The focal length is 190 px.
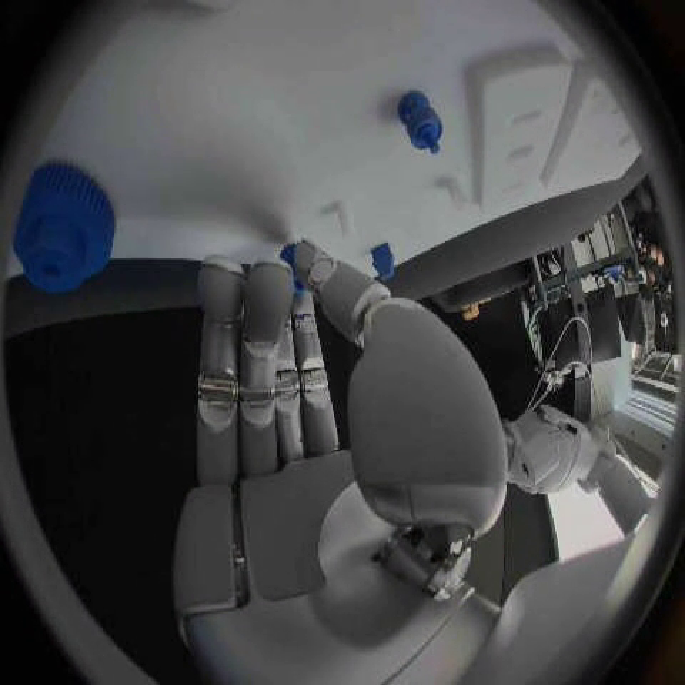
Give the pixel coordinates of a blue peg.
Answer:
(417, 119)

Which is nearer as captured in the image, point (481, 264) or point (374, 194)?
point (374, 194)

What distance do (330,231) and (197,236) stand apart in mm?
88

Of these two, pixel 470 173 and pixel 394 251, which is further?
pixel 394 251

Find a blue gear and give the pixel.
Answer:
(64, 224)

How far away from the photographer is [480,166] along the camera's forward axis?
7.8cm

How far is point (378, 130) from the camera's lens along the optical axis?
62mm

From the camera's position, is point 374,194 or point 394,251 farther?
point 394,251

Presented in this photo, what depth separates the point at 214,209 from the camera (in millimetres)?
77

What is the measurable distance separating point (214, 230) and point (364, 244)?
0.12m

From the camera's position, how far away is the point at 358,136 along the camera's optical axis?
64 mm

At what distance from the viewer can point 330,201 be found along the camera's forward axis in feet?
0.33

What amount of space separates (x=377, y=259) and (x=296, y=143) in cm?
12.2

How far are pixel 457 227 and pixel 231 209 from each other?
0.644 feet

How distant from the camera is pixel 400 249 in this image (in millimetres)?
188

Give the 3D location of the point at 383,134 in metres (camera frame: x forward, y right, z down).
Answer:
(0.065, 0.020, -0.074)

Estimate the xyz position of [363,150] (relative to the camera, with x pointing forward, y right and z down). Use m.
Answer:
(0.072, 0.012, -0.071)

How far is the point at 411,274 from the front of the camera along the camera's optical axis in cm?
30.9

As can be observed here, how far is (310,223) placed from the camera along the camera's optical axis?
0.12 metres
